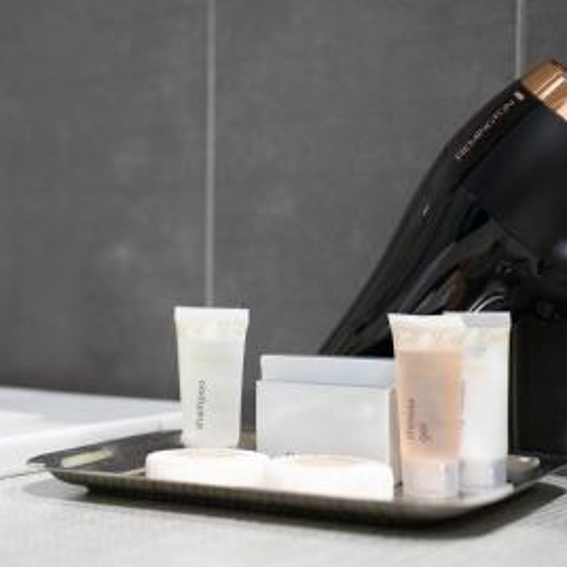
The black rectangular tray at (132, 483) — depth, in cm? -> Maybe 84.1 cm.
Out of the spot at pixel (343, 20) and the plastic toiletry bottle at (428, 400), which one is the farther away? -> The spot at pixel (343, 20), it's more distant.
Please compute the straight-line distance between the folded white card at (328, 409) and the plastic toiletry bottle at (428, 400). In cm, please. -> Close to 7.0 cm.
